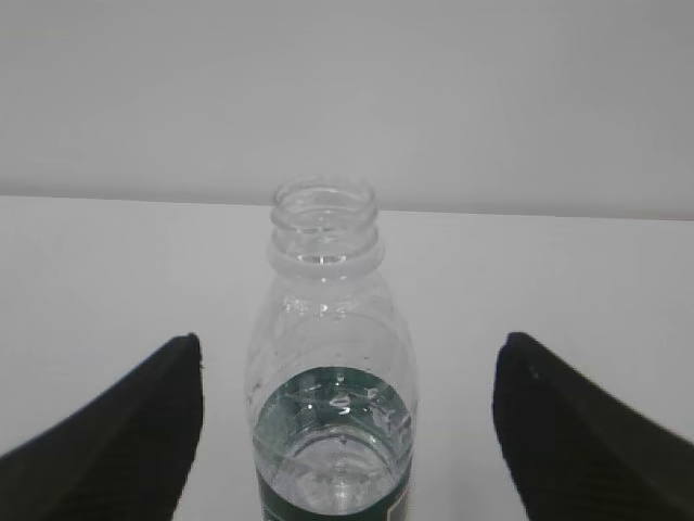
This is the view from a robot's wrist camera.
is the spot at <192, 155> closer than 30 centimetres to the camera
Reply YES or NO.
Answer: NO
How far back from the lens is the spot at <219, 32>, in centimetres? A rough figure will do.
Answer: 45 centimetres.
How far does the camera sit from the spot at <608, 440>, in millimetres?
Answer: It's 75 millimetres away.
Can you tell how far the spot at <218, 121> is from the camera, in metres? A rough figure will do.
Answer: 0.49 metres from the camera.
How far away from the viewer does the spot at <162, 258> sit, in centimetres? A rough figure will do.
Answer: Approximately 44 centimetres.
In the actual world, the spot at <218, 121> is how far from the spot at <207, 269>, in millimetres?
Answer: About 151 millimetres.
